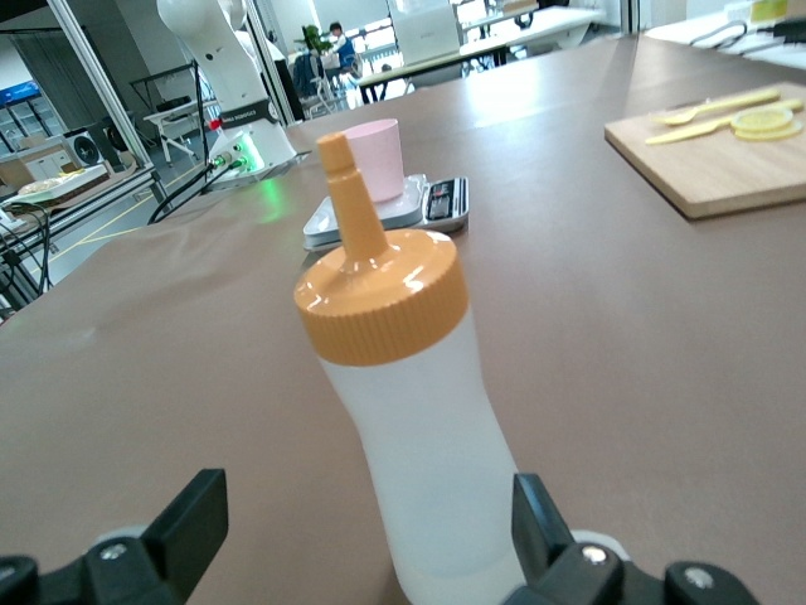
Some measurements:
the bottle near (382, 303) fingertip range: 69 mm
